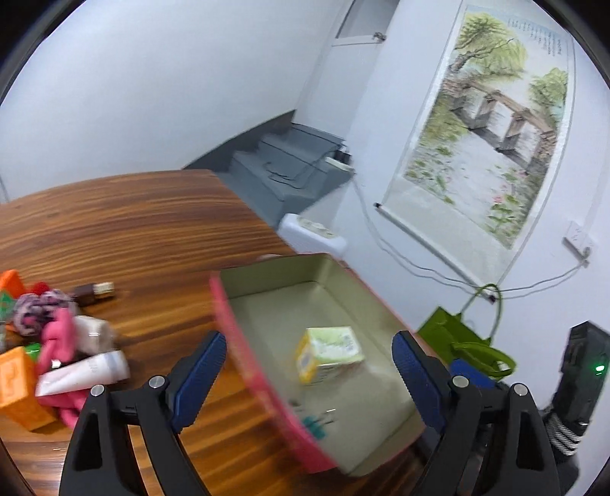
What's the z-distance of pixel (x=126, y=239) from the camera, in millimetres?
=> 303 mm or so.
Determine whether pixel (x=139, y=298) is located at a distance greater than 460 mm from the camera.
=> No.
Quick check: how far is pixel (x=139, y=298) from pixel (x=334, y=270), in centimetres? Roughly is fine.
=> About 27 cm apart.
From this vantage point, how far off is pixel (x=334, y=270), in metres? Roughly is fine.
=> Roughly 0.34 m.
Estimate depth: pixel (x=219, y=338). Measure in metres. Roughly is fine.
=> The camera is 0.10 m from pixel (x=219, y=338).
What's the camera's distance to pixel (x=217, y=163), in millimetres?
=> I'd estimate 1678 mm.
